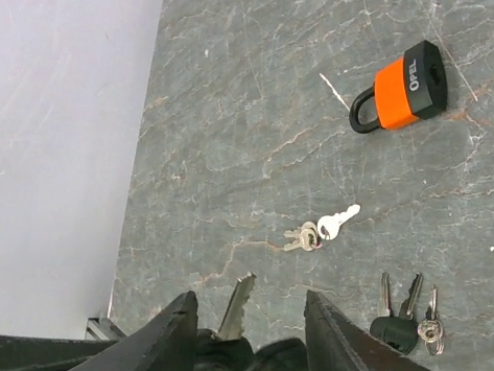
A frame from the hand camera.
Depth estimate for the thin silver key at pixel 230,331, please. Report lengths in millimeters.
166mm
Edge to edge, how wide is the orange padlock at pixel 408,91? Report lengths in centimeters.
4.2cm
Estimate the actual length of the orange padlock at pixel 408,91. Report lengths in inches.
2.6in
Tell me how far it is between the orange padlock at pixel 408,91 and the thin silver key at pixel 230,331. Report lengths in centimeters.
20.8cm
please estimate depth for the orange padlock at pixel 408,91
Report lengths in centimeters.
28.7cm
